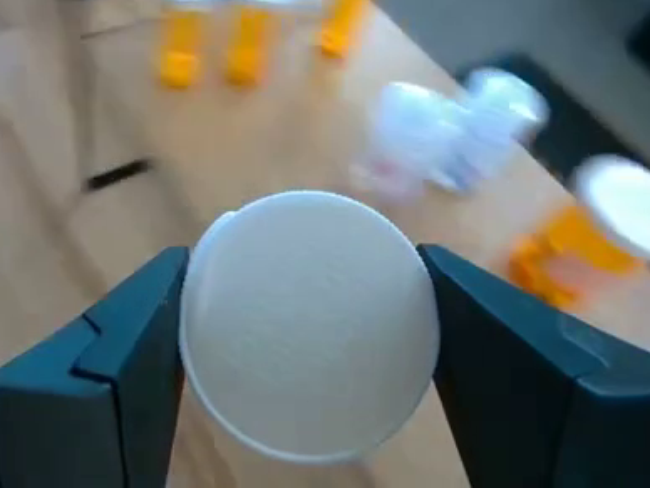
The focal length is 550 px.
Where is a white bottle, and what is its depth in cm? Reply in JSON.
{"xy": [500, 116], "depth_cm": 24.7}
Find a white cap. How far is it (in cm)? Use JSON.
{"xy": [310, 321], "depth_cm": 8.9}
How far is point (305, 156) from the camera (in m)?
0.28
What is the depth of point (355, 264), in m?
0.09
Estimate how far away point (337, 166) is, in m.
0.28
